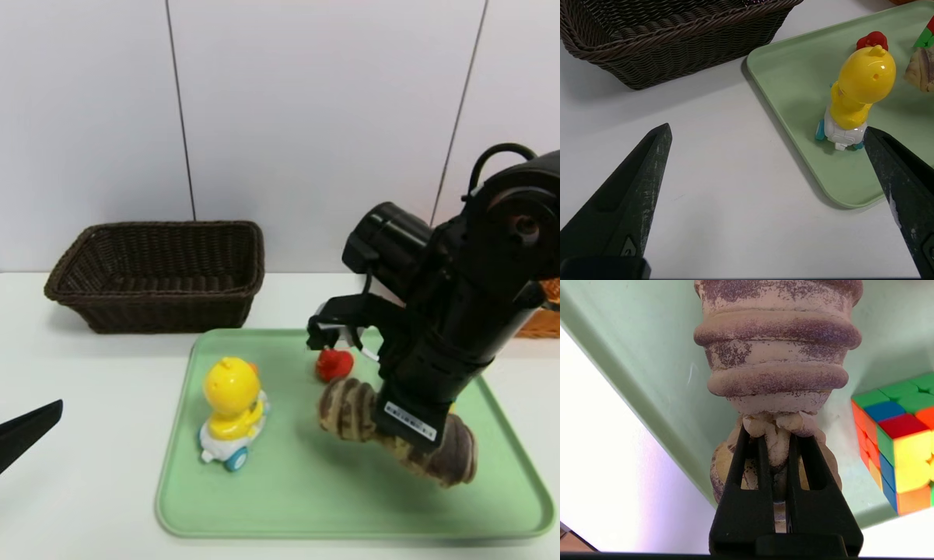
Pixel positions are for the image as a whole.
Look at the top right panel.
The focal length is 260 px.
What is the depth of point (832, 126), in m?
0.293
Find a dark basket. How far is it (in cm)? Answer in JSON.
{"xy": [666, 32], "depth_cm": 27.9}
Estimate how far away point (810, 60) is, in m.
0.393
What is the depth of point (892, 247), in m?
0.259
